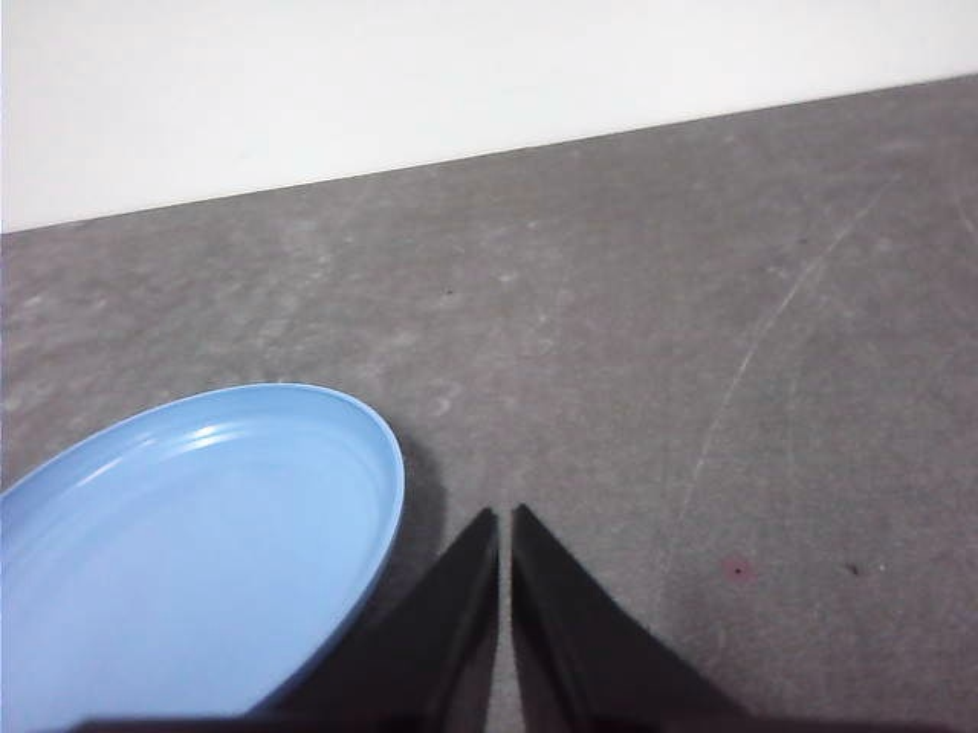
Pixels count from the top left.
Measured left/right from the fingertips, the blue plate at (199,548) sits 0.129 m left.
Counting only the direction the gripper points, the blue plate is ahead of the jaw tips by 0.143 m.
